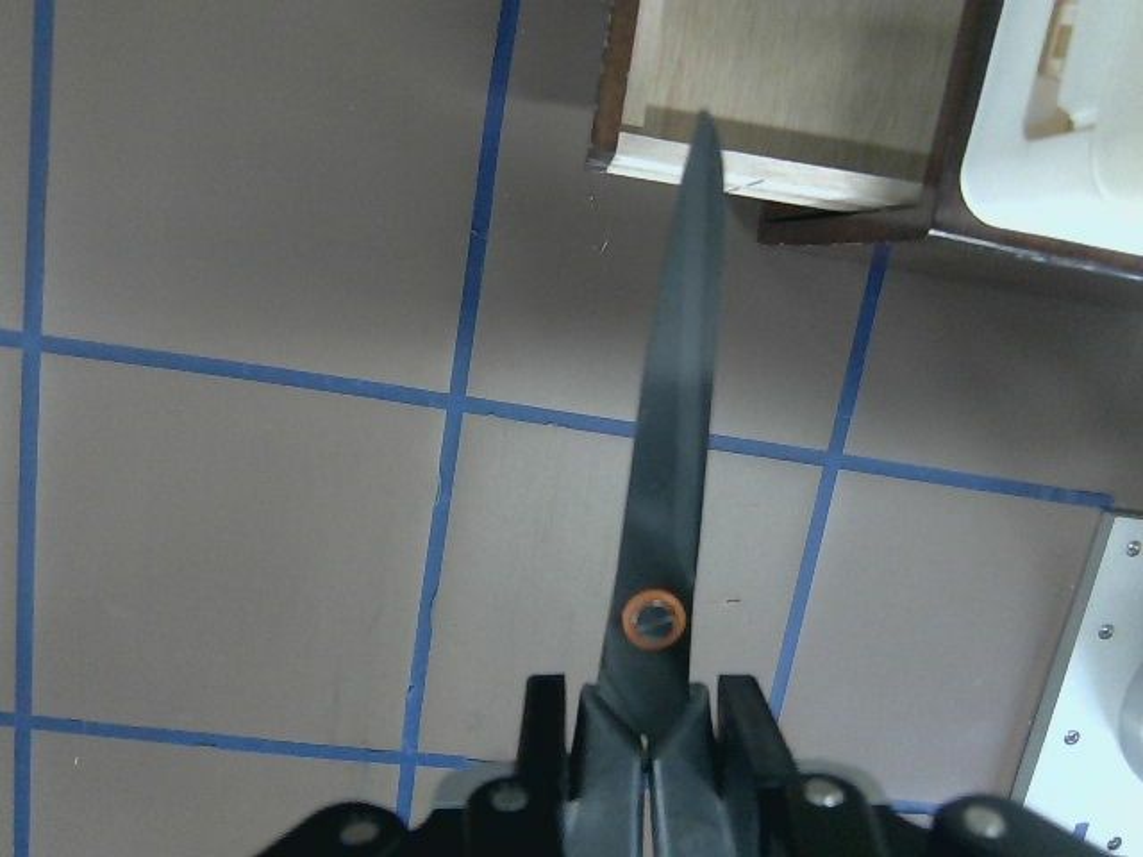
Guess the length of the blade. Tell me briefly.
Probably 9.6cm.
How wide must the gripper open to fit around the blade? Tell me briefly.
Around 1.2cm across.
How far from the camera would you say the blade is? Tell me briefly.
14.4cm, roughly.
